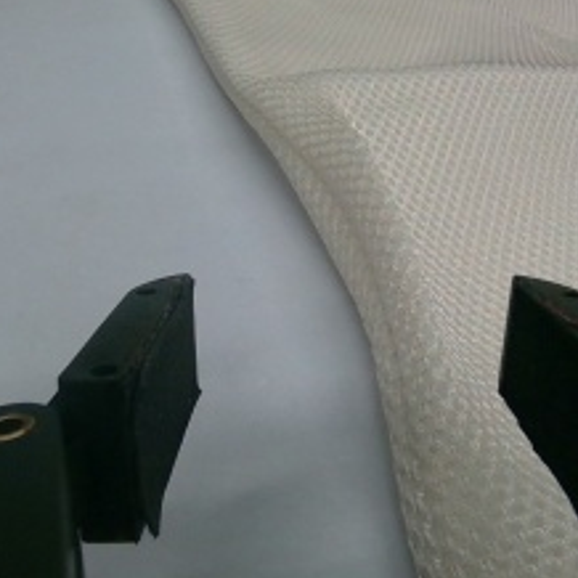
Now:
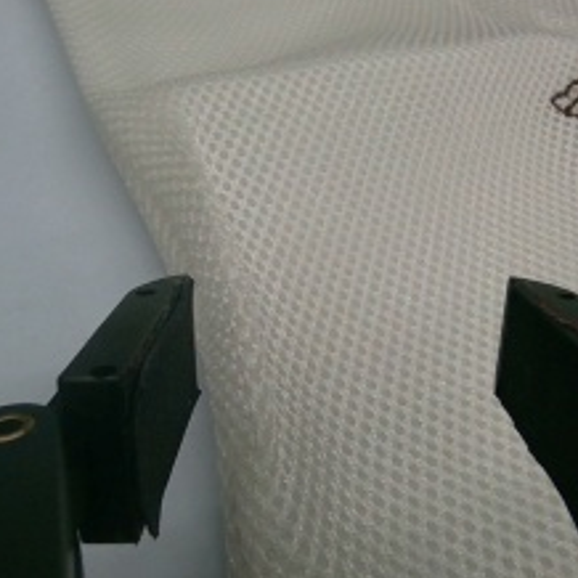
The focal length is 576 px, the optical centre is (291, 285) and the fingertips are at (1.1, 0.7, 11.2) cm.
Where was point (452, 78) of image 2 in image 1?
[561, 95]
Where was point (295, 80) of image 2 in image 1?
[428, 81]
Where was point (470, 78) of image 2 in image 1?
[577, 97]
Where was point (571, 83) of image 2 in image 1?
out of view
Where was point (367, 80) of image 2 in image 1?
[488, 89]
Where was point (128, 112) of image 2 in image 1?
[284, 91]
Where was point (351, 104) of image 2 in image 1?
[468, 109]
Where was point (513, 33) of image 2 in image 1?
out of view
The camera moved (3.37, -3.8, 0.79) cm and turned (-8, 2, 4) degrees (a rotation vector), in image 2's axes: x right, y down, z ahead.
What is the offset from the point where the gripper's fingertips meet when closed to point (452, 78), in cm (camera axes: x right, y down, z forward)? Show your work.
Same point in image 1: (561, 95)
Lens distortion: small
With the camera's turn undone = (561, 95) rotated by (8, -2, -4) degrees = (535, -14)
Disparity in y = -14 - 78 = -92 px
Pixels from centre = -14 - 285 = -299 px
Depth = (focal length · move down - pixels from centre · move ahead) / disparity = (576 · (-3.8) - (-299) · 0.79) / (-92) = (-2188.8 - (-236.21)) / (-92) = -1952.59 / (-92) = 21.2 cm
Right of the camera = (x - centre x) · depth / focal length = (452 - 291) · 21.2 / 576 = 5.9 cm
Down from the camera = (y - centre y) · depth / focal length = (78 - 285) · 21.2 / 576 = -7.6 cm
Offset = (right, down, depth) - fingertips = (5.9, -7.6, 21.2) - (1.1, 0.7, 11.2) = (4.8, -8.3, 10.0) cm
Would closing now pinch that exact spot? no
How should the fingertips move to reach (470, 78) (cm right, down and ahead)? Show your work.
Same point in image 1: (577, 97)
Lens distortion: small
With the camera's turn undone = (577, 97) rotated by (8, -2, -4) degrees = (551, -13)
Disparity in y = -13 - 78 = -91 px
Pixels from centre = -13 - 285 = -298 px
Depth = (focal length · move down - pixels from centre · move ahead) / disparity = (576 · (-3.8) - (-298) · 0.79) / (-91) = (-2188.8 - (-235.42)) / (-91) = -1953.38 / (-91) = 21.5 cm
Right of the camera = (x - centre x) · depth / focal length = (470 - 291) · 21.5 / 576 = 6.7 cm
Down from the camera = (y - centre y) · depth / focal length = (78 - 285) · 21.5 / 576 = -7.7 cm
Offset = (right, down, depth) - fingertips = (6.7, -7.7, 21.5) - (1.1, 0.7, 11.2) = (5.6, -8.4, 10.3) cm
Would closing now pinch that exact spot? no
